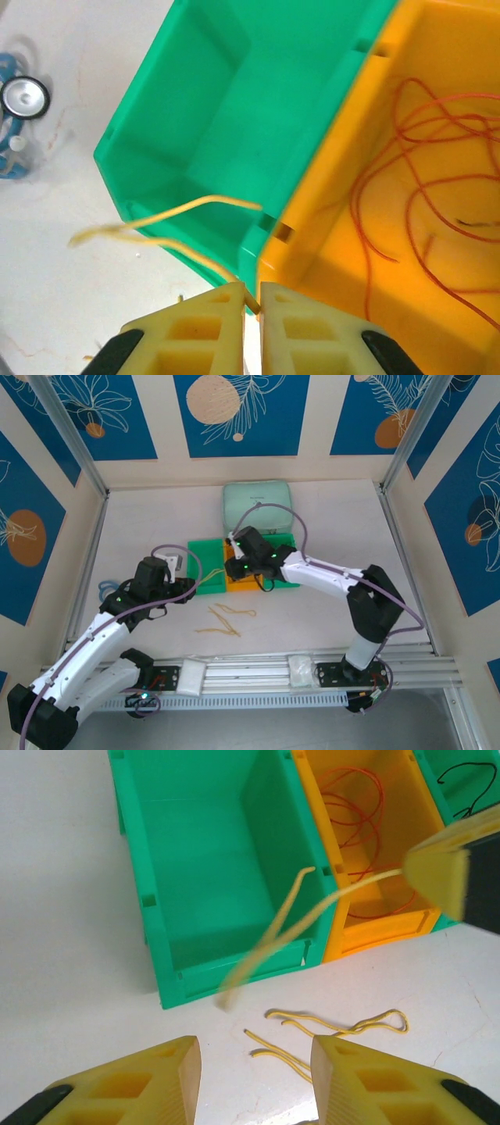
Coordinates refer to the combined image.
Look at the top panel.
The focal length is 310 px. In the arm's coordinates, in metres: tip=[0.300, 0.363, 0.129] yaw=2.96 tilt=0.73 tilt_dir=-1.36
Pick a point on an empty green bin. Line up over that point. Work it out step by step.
Empty green bin: pixel (195, 133)
Where the gripper would land: (297, 277)
Offset right in the image ~ -0.082 m
Offset up in the image ~ 0.102 m
Image right, in the arm's axes = (cos(yaw), sin(yaw)) = (cos(2.96), sin(2.96)) = (-0.984, 0.181)
Image up, in the arm's axes = (-sin(yaw), cos(yaw)) = (-0.181, -0.984)
Move = offset right * image right + offset up * image up = -0.082 * (-0.984, 0.181) + 0.102 * (-0.181, -0.984) = (0.062, -0.115) m
Target = tip + move = (0.300, 0.363) + (0.062, -0.115) = (0.362, 0.248) m
Length of the move = sqrt(0.062**2 + (-0.115)**2) = 0.131 m
Lined up already (within 0.02 m)? 0.131 >= 0.02, so no
